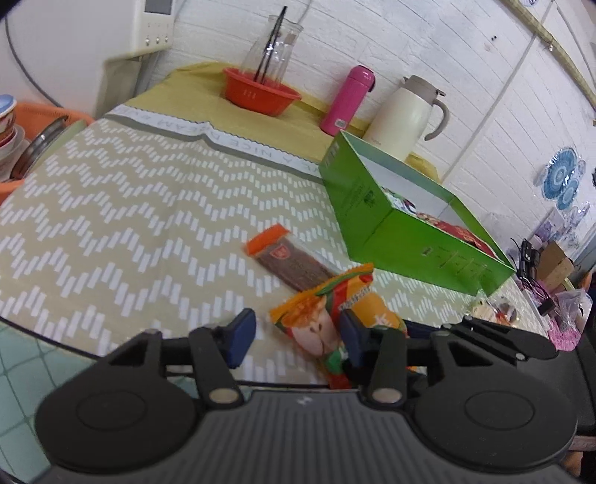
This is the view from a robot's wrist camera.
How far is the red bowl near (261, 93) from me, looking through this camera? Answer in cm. Around 47.0 centimetres
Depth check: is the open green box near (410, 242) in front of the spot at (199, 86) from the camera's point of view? Yes
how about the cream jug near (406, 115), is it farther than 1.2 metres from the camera No
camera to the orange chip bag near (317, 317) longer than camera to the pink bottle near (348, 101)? No
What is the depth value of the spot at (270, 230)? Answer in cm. Around 22.9 centimetres
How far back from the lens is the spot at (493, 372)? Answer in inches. Around 2.4 inches
